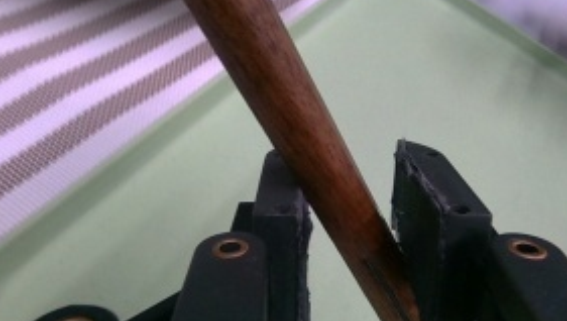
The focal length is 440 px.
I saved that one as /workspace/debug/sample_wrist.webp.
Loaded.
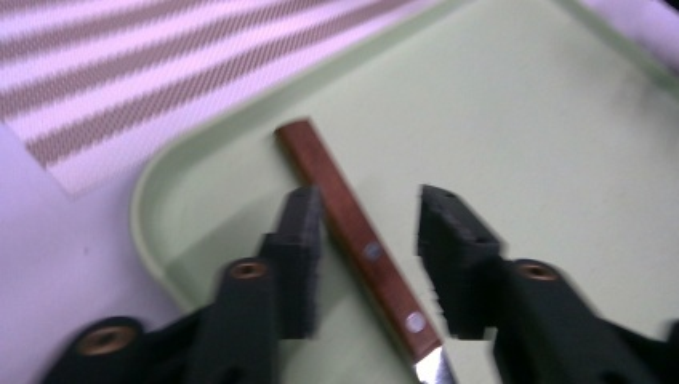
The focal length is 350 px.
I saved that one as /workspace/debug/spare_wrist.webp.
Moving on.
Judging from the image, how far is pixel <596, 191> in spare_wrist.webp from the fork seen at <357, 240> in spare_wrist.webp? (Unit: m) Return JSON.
{"answer_m": 0.162}
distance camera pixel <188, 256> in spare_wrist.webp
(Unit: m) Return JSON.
{"answer_m": 0.114}
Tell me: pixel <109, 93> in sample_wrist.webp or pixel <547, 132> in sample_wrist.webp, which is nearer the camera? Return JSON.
{"answer": "pixel <109, 93> in sample_wrist.webp"}
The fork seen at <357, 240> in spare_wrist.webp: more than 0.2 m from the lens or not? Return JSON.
{"answer": false}
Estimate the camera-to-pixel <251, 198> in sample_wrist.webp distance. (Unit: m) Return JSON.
{"answer_m": 0.192}
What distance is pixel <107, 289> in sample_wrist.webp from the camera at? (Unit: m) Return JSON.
{"answer_m": 0.155}
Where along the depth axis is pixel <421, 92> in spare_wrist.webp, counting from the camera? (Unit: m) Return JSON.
{"answer_m": 0.191}
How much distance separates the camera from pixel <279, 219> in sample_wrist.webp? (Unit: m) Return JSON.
{"answer_m": 0.075}
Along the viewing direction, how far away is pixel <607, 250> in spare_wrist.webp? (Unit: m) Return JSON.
{"answer_m": 0.181}
